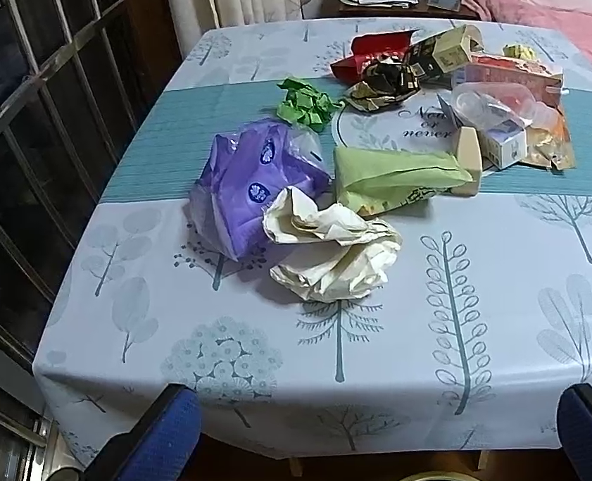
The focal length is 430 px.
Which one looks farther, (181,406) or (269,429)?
(269,429)

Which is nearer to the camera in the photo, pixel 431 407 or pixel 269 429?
pixel 431 407

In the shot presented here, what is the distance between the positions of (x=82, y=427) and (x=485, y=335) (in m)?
0.37

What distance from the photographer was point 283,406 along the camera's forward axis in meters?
0.29

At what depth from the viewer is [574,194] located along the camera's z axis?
0.35 meters

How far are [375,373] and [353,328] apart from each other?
0.125 ft

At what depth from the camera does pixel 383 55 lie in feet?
1.54

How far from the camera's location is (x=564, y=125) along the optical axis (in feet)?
1.31

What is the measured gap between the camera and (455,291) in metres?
0.31

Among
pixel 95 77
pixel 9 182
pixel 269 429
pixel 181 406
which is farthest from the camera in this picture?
pixel 95 77

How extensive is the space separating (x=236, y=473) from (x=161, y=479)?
2.828 feet

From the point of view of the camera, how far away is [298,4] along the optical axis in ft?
3.55

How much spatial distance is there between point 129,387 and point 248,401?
9.5 centimetres

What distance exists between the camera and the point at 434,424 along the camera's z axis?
307 mm

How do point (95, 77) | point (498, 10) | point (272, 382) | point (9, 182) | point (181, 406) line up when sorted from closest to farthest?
point (181, 406) → point (272, 382) → point (9, 182) → point (95, 77) → point (498, 10)

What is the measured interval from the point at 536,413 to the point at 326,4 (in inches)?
59.81

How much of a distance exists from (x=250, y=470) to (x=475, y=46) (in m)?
0.88

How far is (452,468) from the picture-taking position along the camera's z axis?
763 millimetres

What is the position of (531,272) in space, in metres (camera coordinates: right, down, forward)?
(0.184, 0.024, 0.305)

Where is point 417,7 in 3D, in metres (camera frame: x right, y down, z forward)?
(0.348, -0.742, 1.188)

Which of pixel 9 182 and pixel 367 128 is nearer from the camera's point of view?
pixel 367 128

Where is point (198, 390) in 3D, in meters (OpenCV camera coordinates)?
(-0.072, 0.104, 0.289)

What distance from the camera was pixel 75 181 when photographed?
2.453 feet
